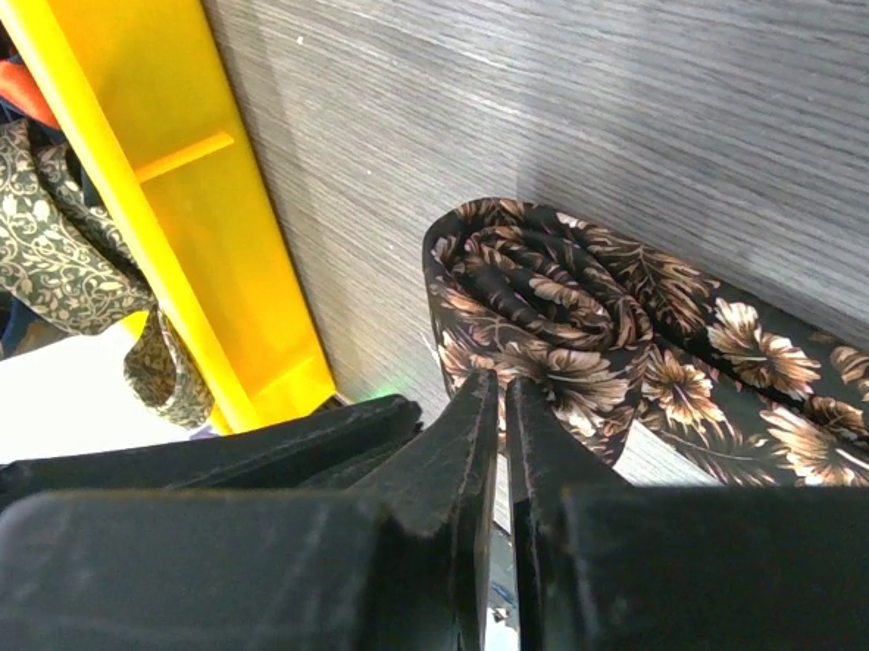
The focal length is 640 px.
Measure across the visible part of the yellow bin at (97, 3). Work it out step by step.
Real size ≈ 6.0 cm
Opposite edges: (103, 197), (240, 123)
Size in pixels = √((240 − 103)² + (197 − 123)²) = 156 px
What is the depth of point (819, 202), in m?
0.111
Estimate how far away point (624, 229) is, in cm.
14.7
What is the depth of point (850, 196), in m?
0.106
